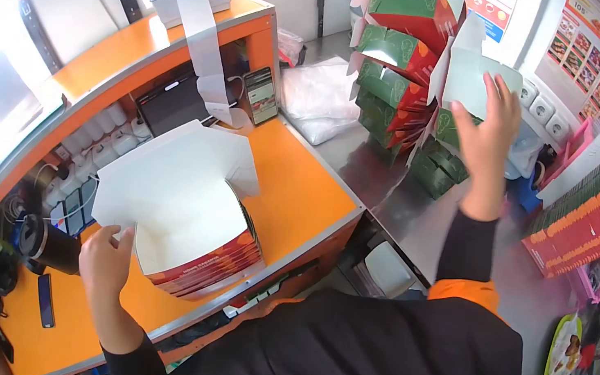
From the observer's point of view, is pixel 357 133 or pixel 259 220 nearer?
pixel 259 220

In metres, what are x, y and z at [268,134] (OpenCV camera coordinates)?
(-0.087, -0.146, 0.684)

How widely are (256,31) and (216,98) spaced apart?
0.584ft

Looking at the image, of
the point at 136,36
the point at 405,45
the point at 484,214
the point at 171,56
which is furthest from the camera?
the point at 136,36

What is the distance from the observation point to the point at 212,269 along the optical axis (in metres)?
0.346

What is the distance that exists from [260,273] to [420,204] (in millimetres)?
445

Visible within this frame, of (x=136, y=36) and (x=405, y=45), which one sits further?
(x=136, y=36)

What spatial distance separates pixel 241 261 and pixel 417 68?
16.72 inches

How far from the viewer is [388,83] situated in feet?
1.362

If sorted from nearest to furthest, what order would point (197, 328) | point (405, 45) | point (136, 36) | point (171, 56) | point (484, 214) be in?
point (484, 214), point (405, 45), point (171, 56), point (136, 36), point (197, 328)

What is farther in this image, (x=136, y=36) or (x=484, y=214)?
(x=136, y=36)

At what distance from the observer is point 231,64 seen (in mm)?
737

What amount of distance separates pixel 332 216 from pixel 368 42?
428 millimetres

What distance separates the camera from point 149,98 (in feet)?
1.810

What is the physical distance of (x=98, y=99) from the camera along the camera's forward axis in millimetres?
351

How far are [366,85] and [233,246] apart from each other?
391 millimetres

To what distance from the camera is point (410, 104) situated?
0.429m

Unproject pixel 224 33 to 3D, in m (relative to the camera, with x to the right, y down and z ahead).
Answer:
(-0.148, -0.310, 0.422)

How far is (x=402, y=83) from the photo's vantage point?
39.4 cm

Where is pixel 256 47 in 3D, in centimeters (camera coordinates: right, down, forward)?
(-9.7, -32.1, 50.7)

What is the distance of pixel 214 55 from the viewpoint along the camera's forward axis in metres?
0.445

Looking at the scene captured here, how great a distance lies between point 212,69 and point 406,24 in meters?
0.387

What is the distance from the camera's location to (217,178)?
15.43 inches
